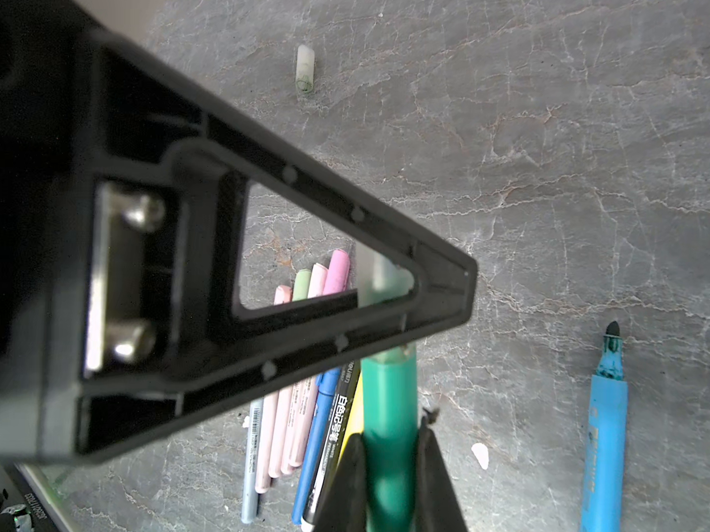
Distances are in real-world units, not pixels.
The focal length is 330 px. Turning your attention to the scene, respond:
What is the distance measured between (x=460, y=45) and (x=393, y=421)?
0.26 m

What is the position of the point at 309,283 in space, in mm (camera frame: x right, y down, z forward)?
(-32, 12, 255)

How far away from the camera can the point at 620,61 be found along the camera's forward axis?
7.21 inches

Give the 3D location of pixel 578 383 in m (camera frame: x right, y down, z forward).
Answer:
(0.116, 0.057, 0.165)

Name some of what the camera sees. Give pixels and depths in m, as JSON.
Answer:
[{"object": "green pen", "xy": [390, 414], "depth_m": 0.085}, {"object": "blue pen", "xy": [603, 465], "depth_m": 0.143}]

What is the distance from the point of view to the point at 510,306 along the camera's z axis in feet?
0.62

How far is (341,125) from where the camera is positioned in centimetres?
28.5

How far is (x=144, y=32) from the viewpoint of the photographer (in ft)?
1.68

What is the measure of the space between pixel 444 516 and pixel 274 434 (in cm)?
21.1

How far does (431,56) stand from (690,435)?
267 millimetres

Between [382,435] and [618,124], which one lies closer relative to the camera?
[382,435]

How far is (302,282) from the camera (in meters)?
0.26

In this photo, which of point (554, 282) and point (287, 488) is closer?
point (554, 282)

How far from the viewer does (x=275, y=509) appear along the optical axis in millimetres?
247

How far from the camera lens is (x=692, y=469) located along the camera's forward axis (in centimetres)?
13.7

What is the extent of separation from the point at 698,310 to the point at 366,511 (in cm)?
17.6

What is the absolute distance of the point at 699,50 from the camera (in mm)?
163

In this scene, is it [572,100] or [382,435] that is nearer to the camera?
[382,435]
